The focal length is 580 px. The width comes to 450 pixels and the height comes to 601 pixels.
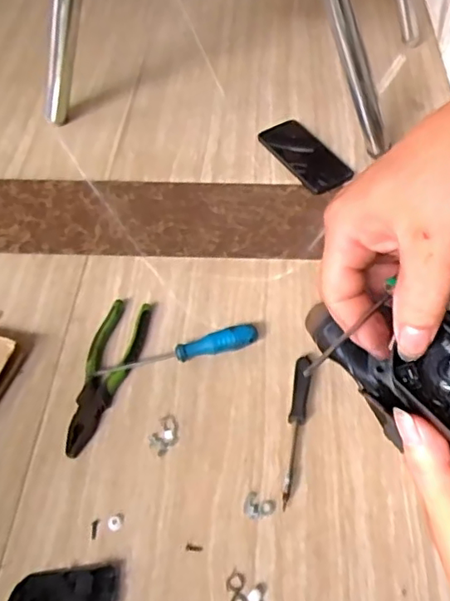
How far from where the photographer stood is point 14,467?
0.642 meters

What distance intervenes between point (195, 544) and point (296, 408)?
0.172 m

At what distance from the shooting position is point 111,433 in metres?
0.663

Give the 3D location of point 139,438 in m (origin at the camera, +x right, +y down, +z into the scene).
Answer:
(-0.093, 0.152, 0.663)

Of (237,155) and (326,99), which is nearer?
(237,155)

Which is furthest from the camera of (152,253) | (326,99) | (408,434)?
(326,99)

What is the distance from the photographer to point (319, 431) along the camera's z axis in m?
0.641

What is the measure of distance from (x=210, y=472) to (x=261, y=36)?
3.019ft

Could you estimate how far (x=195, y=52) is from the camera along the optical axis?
3.654 feet

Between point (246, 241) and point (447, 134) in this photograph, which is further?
point (246, 241)

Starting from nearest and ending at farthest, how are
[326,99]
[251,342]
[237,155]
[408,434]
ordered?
[408,434] < [251,342] < [237,155] < [326,99]

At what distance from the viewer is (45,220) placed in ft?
2.815

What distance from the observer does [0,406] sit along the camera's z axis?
2.198ft

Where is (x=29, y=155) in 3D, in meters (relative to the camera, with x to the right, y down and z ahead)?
(-0.316, -0.235, 0.954)

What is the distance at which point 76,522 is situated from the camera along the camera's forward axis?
1.999 ft

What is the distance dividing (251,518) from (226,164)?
534 millimetres

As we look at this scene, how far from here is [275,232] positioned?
2.719 feet

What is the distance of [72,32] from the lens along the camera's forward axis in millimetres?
882

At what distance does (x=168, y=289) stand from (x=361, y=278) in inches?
19.99

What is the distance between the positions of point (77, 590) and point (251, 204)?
0.538 metres

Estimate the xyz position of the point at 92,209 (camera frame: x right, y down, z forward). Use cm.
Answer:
(-19.6, -13.5, 87.4)

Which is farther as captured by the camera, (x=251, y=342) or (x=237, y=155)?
(x=237, y=155)

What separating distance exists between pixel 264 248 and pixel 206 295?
11.4 centimetres
